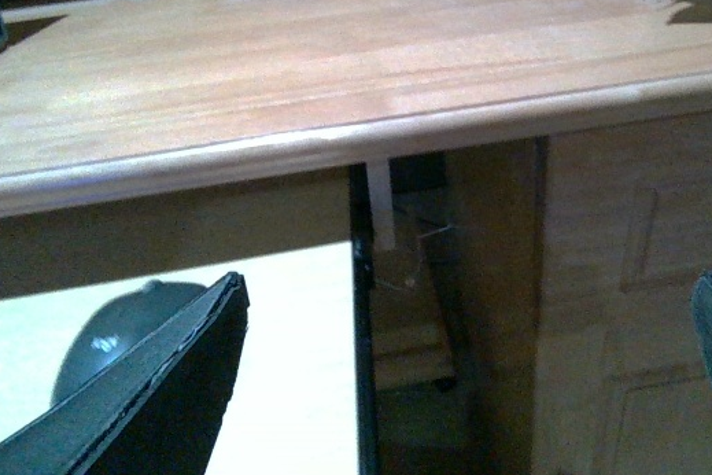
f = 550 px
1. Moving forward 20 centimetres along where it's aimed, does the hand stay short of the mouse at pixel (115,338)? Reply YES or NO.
NO
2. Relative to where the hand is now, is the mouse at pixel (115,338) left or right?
left
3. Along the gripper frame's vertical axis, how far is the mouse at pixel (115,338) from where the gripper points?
down by 11.2 centimetres
